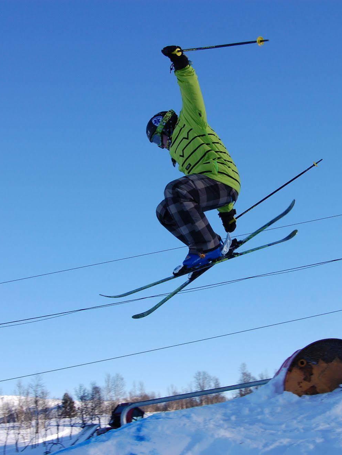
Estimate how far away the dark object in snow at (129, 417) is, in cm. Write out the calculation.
Opposite edges: (109, 425), (144, 411)
Physical size ≈ 29.1 cm
Size in the image = √((144 − 109)² + (425 − 411)²) = 38 px
Focal length ≈ 440 px
Depth = focal length × physical size ÷ size in the image = 440 × 29.1 ÷ 38 = 336.9 cm
